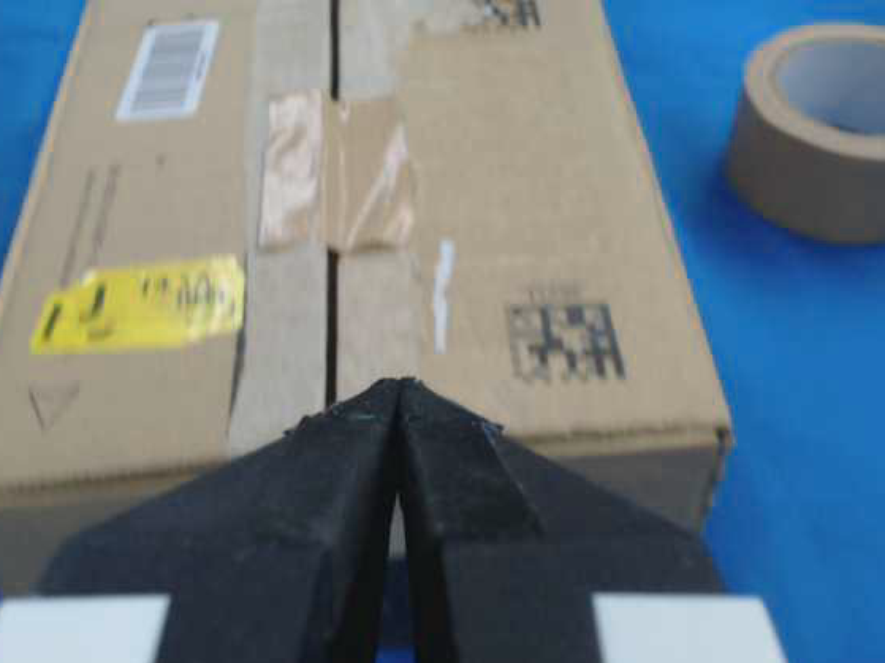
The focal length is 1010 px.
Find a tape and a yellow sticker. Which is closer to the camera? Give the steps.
Tape: at (822, 149), depth ≈ 41.5 cm
Yellow sticker: at (152, 307), depth ≈ 30.2 cm
Depths: 30.2 < 41.5
Closer: yellow sticker
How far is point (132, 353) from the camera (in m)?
0.290
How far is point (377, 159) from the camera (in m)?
0.340
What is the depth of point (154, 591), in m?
0.071
